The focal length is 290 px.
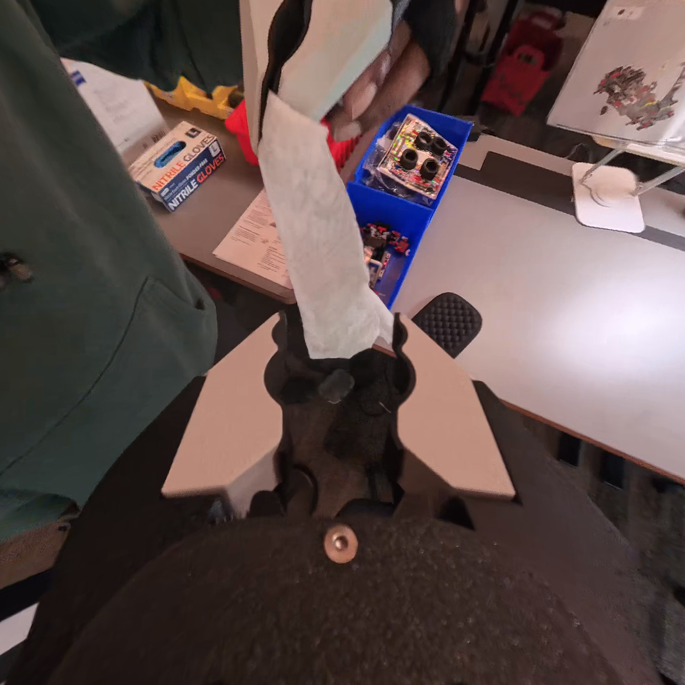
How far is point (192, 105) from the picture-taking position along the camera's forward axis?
0.812 meters

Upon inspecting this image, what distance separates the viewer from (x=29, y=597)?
0.802ft

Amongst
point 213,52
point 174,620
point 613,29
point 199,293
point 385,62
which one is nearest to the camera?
point 174,620

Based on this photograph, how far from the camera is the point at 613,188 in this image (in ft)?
2.581

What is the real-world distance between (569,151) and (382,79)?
8.091ft

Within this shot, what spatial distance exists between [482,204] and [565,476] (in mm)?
884

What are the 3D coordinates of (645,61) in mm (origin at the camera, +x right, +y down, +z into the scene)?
(579, -536, 549)

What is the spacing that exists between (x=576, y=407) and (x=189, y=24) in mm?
835

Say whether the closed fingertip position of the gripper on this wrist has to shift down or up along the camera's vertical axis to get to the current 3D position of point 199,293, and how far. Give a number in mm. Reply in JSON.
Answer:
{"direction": "up", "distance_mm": 60}

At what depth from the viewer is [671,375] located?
62.7 cm

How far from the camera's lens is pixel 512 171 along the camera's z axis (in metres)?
0.818

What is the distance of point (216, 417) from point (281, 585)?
45 mm

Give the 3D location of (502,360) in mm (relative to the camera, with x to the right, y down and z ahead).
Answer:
(354, 39, 638)

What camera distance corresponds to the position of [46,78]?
20.6cm

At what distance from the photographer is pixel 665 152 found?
0.615 m

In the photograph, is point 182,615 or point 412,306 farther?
point 412,306

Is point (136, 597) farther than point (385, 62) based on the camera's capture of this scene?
No

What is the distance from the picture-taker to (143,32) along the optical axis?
265mm

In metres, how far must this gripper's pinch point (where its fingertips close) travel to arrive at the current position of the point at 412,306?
0.558

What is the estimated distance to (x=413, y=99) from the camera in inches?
78.26

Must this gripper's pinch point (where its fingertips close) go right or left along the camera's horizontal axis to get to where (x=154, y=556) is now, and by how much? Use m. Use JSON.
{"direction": "left", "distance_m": 0.033}

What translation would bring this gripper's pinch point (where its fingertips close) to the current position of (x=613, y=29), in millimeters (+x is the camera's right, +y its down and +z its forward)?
(527, -594, 406)

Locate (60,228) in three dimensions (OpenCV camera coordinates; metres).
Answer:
(-0.226, -0.091, 0.230)

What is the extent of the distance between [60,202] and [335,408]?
1.188 metres

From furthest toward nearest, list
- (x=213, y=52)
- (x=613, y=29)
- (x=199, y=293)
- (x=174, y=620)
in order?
(x=613, y=29), (x=199, y=293), (x=213, y=52), (x=174, y=620)

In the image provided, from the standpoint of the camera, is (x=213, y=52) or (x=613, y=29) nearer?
(x=213, y=52)

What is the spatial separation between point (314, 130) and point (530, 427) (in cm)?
153.0
